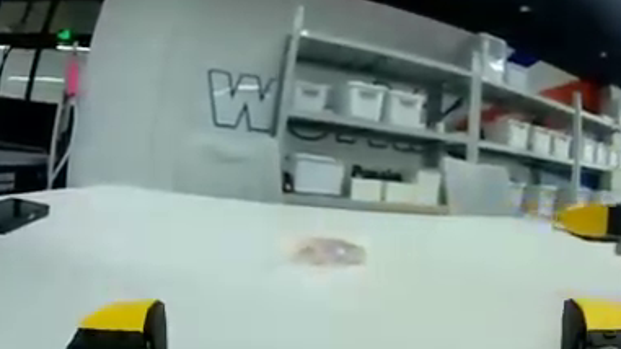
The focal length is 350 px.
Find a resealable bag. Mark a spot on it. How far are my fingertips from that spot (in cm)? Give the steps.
Where the fingertips would meet: at (352, 287), depth ≈ 12.4 cm
Resealable bag: at (328, 251), depth ≈ 46.9 cm
Forward = object depth - fingertip depth = 46.9 - 12.4 = 34.5 cm
Right of the fingertips ≈ -4.1 cm
Down from the fingertips ≈ 8.6 cm
Straight-line distance = √(forward² + right² + down²) = √(34.5² + (-4.1)² + 8.6²) = 35.8 cm
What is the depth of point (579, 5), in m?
2.568
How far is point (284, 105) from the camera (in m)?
2.227
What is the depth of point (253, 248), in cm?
45.4
